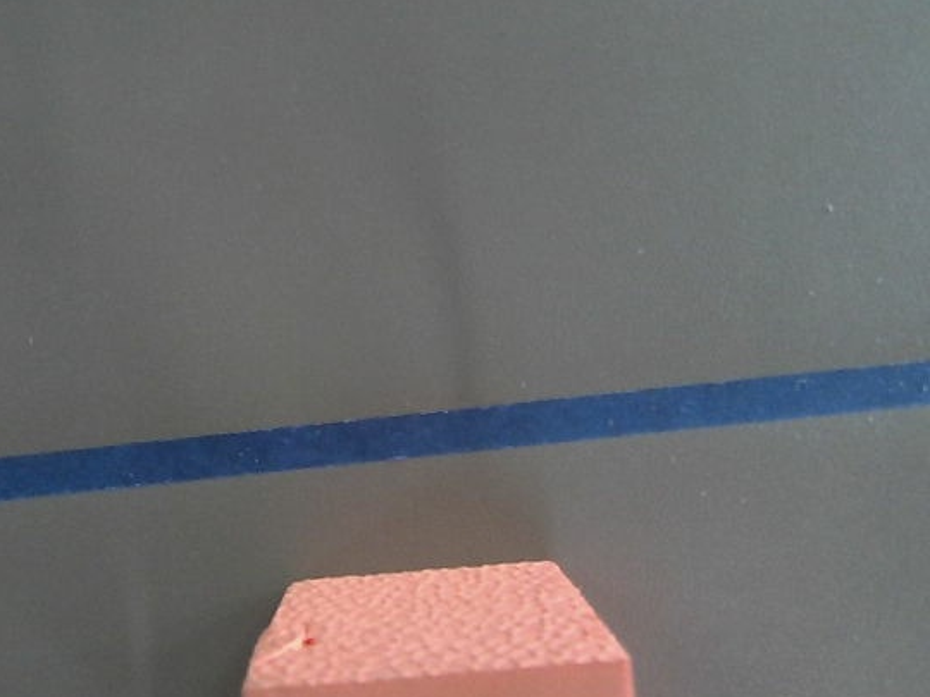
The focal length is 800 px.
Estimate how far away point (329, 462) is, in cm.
17.7
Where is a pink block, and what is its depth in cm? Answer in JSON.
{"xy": [465, 663], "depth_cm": 12.0}
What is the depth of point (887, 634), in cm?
17.1
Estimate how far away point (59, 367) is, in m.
0.180
